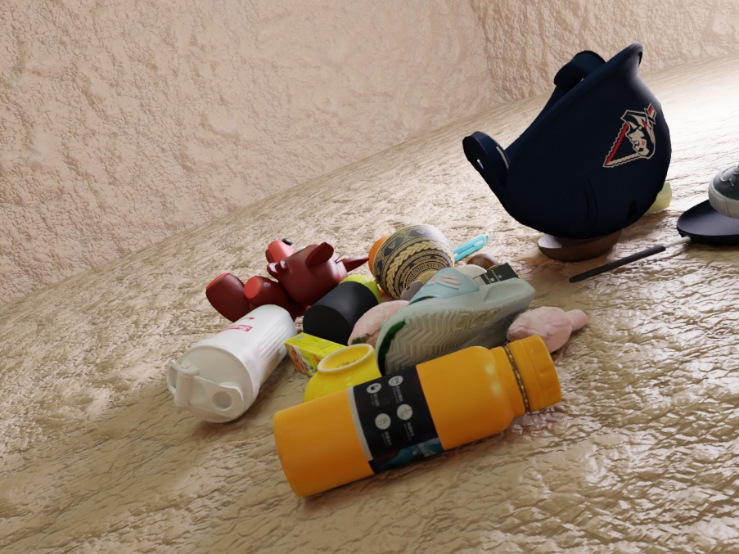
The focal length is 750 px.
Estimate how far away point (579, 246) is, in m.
0.996
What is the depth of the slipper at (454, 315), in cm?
73.4
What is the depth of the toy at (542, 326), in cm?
75.5
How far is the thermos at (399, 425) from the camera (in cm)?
63.6
